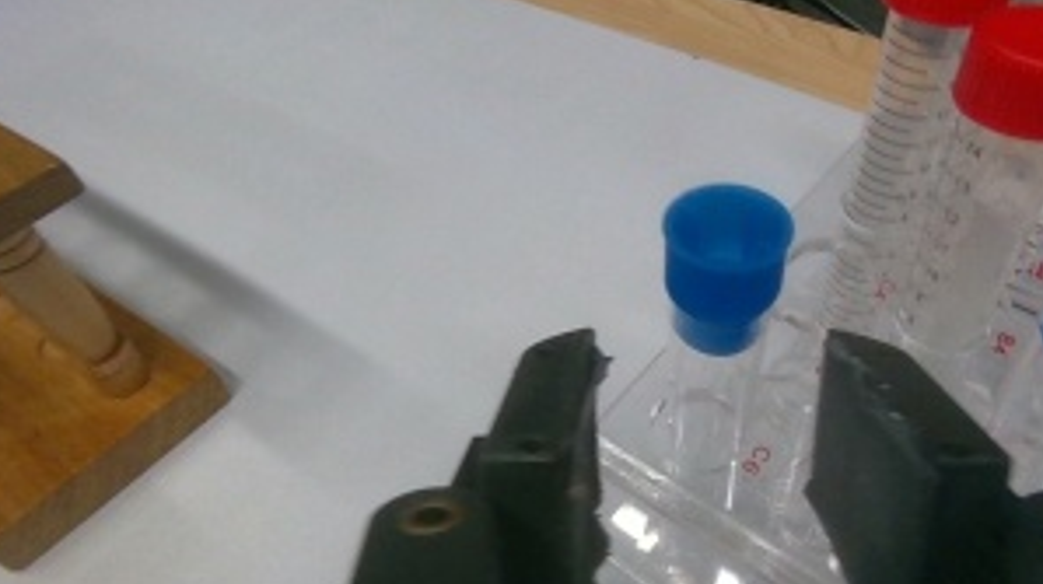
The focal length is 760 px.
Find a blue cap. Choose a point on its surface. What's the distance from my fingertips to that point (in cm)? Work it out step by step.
Where the fingertips would meet: at (692, 396), depth ~ 11.2 cm
Blue cap: at (729, 225), depth ~ 9.7 cm
Ahead = object depth - fingertip depth = 9.7 - 11.2 = -1.5 cm
Right of the fingertips ~ 0.4 cm
Down from the fingertips ~ -2.3 cm
Total distance = sqrt(ahead**2 + right**2 + down**2) = sqrt((-1.5)**2 + 0.4**2 + (-2.3)**2) = 2.8 cm
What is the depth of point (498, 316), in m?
0.25
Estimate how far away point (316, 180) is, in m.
0.29
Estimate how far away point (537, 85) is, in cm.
33.4
